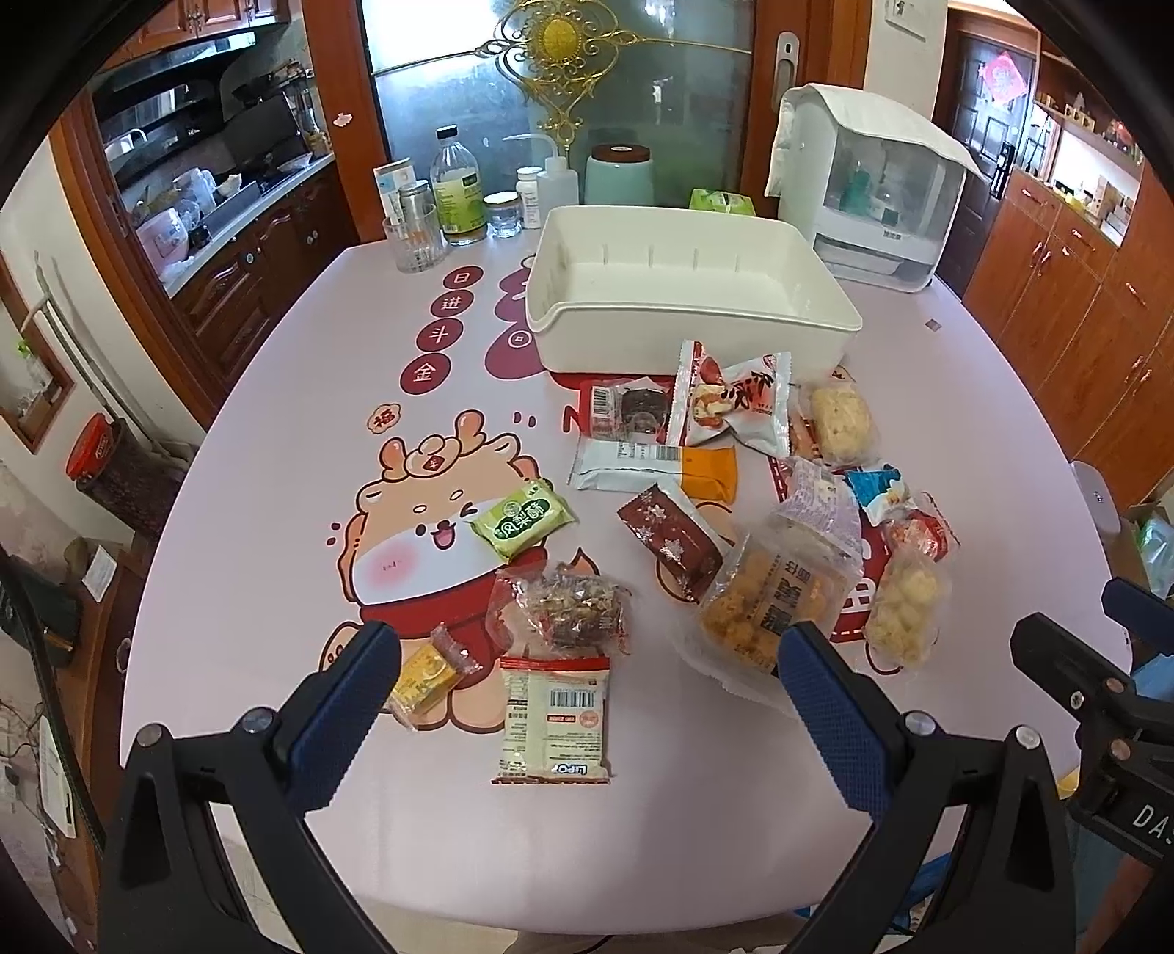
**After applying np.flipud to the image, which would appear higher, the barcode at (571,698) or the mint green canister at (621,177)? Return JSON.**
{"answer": "the barcode"}

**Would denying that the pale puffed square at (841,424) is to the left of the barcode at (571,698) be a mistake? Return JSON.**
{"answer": "no"}

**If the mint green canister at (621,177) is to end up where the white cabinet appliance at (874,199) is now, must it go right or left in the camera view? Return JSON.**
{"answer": "right"}

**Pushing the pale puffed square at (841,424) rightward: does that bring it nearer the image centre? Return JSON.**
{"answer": "no"}

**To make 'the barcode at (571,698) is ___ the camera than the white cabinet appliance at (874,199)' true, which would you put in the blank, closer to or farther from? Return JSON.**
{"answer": "closer to"}

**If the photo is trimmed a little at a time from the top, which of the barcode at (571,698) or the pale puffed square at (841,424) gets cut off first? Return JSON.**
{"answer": "the pale puffed square"}

